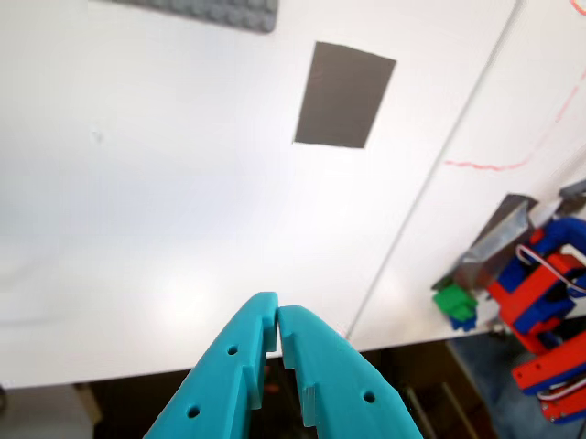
straight-line distance pixel 551,388 to pixel 519,318 (cm): 6
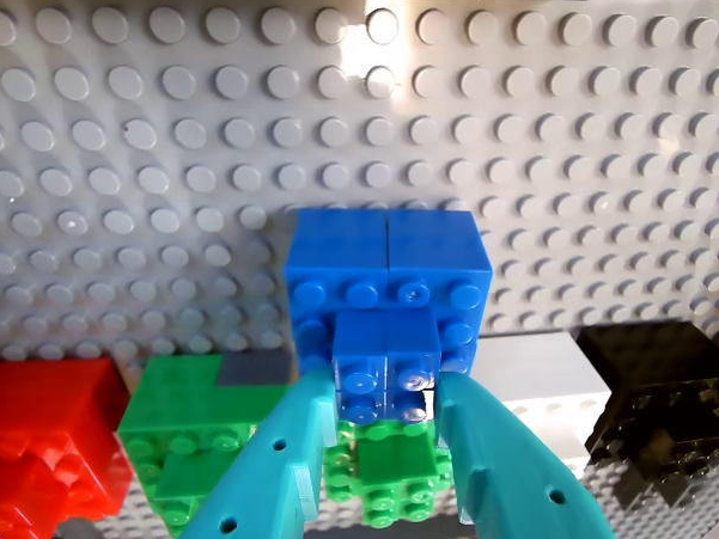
straight-line distance pixel 541,282 to the green brick at 181,446 (cm): 8
